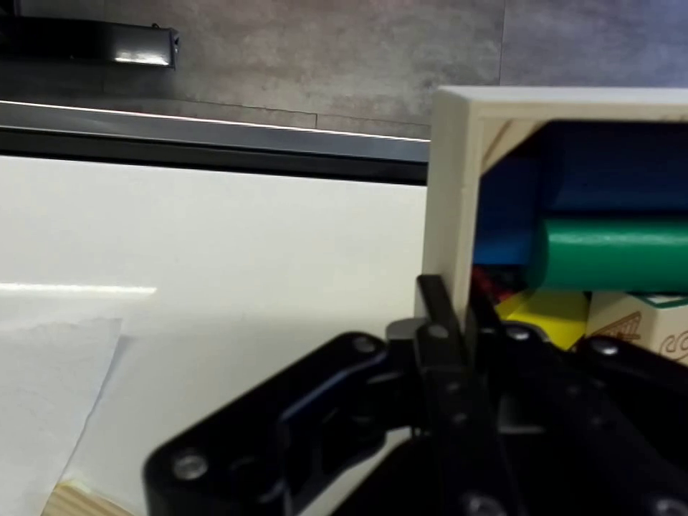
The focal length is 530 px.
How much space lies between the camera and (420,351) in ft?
0.393

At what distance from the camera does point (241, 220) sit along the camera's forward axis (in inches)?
13.67

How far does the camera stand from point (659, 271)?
0.182 m

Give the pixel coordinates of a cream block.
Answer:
[661,330]

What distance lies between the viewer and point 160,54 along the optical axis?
115.5 centimetres

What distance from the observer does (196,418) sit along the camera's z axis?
0.352 meters

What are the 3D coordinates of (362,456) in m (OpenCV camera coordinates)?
(0.004, 0.046, 0.120)

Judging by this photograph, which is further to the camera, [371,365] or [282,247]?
[282,247]

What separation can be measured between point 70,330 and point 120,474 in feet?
0.329

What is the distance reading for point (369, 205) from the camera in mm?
367

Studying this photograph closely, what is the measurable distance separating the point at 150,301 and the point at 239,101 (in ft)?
3.138

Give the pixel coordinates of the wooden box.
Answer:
[449, 208]

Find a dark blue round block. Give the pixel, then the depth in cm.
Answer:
(650, 168), 17.1 cm

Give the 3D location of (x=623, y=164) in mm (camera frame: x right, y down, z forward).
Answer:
(91, -30, 170)

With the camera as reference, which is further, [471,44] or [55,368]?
[471,44]

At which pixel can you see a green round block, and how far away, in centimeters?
[640, 251], 18.0 centimeters

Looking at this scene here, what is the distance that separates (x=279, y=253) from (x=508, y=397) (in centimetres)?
25.2

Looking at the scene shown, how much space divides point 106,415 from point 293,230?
169 millimetres

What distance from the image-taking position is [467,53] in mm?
1293

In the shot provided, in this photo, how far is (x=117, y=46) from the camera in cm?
113.5

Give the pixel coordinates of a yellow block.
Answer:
(551, 315)

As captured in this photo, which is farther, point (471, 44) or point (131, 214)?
point (471, 44)
